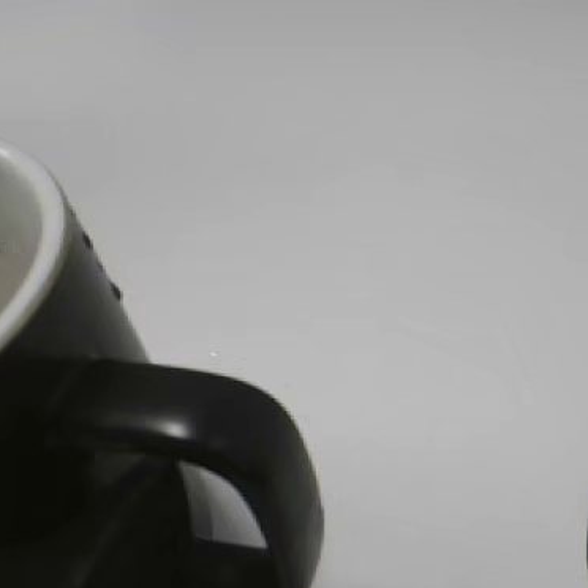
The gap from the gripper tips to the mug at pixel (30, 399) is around 5 centimetres.
